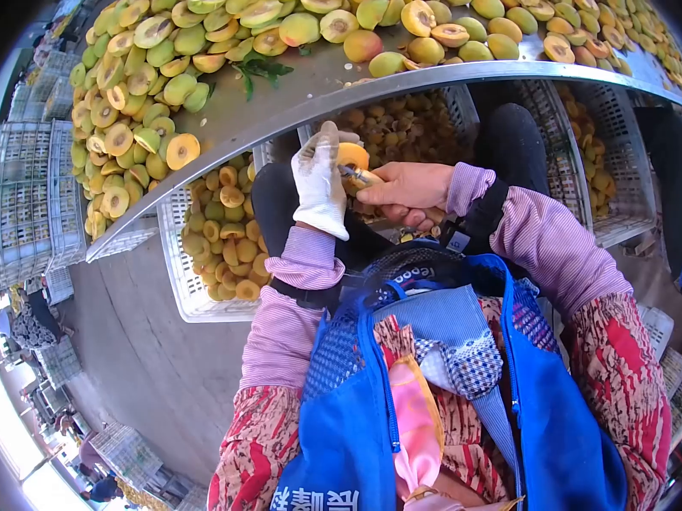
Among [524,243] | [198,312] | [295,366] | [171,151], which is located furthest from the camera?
[198,312]

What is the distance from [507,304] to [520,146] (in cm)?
21.8

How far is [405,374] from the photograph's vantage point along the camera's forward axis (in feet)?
0.540

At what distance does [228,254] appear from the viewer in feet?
2.165

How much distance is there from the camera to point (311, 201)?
0.939ft

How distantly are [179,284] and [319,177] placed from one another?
0.601m

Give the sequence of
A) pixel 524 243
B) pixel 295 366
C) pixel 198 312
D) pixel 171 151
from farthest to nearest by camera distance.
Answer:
1. pixel 198 312
2. pixel 171 151
3. pixel 295 366
4. pixel 524 243

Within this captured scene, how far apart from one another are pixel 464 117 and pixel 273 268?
0.474m

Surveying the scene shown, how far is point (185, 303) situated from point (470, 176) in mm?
747

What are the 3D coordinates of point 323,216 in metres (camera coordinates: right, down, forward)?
(-0.019, -0.043, 0.287)

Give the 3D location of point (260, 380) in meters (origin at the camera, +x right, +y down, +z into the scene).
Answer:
(-0.087, 0.132, 0.246)

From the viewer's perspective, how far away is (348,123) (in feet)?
1.684

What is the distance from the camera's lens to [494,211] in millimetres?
229

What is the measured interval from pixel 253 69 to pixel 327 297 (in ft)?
1.293

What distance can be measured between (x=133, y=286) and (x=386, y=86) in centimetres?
144.7

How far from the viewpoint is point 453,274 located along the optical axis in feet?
1.002

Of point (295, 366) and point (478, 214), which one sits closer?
point (478, 214)

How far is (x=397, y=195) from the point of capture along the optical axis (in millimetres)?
266

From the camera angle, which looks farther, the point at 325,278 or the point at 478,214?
the point at 325,278

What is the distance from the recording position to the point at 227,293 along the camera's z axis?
709 millimetres

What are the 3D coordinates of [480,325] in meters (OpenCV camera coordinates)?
(0.105, 0.052, 0.172)

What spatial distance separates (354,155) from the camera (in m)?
0.294

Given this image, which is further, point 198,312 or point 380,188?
point 198,312
